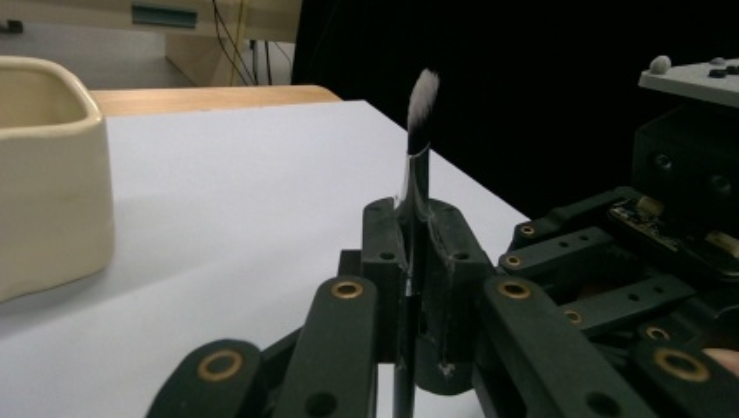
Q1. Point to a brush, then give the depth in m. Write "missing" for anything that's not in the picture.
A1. [419, 175], 0.089m

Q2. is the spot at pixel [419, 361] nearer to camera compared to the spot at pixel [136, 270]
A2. Yes.

